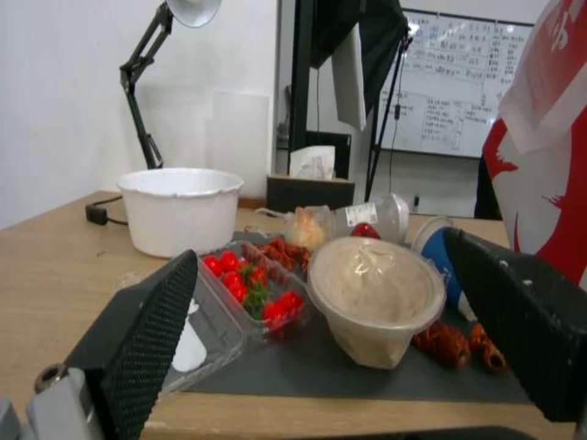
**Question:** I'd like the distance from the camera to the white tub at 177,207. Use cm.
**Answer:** The depth is 46.4 centimeters.

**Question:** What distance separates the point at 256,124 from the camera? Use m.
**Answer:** About 0.776 meters.

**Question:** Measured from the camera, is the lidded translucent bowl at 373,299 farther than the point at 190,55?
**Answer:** nope

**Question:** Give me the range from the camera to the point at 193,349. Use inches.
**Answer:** 11.9 inches or so.

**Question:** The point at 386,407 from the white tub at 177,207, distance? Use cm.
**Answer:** Somewhere around 36.1 centimeters.

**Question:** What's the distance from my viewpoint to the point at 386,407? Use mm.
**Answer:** Close to 267 millimeters.

